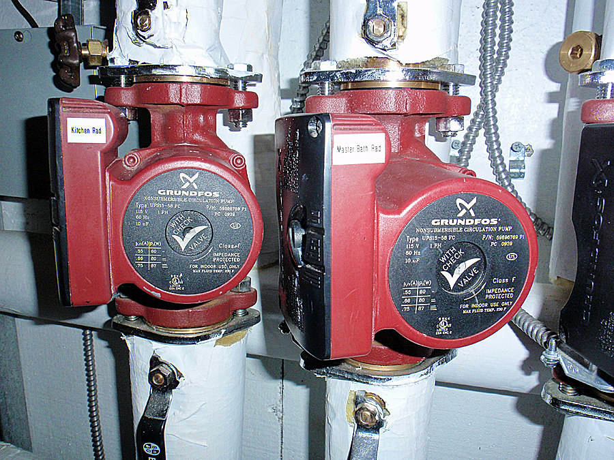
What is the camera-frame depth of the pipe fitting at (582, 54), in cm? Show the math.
Opposite edges: (579, 31), (579, 73)
Physical size across the line of sight ≈ 2.5 cm
Apparent size = 73 − 31 = 42 px
Focal length ≈ 500 px
Distance = focal length × physical size ÷ apparent size = 500 × 2.5 ÷ 42 = 29.8 cm
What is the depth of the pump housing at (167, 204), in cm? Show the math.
Opposite edges: (155, 83), (155, 326)
Physical size across the line of sight ≈ 16.2 cm
Apparent size = 326 − 83 = 243 px
Distance = focal length × physical size ÷ apparent size = 500 × 16.2 ÷ 243 = 33.3 cm
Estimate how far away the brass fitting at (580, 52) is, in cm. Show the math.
Opposite edges: (579, 30), (579, 73)
Physical size across the line of sight ≈ 2.5 cm
Apparent size = 73 − 30 = 43 px
Distance = focal length × physical size ÷ apparent size = 500 × 2.5 ÷ 43 = 29.1 cm
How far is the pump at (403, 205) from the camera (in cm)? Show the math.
Opposite edges: (407, 65), (407, 362)
Physical size across the line of sight ≈ 17.3 cm
Apparent size = 362 − 65 = 297 px
Distance = focal length × physical size ÷ apparent size = 500 × 17.3 ÷ 297 = 29.1 cm
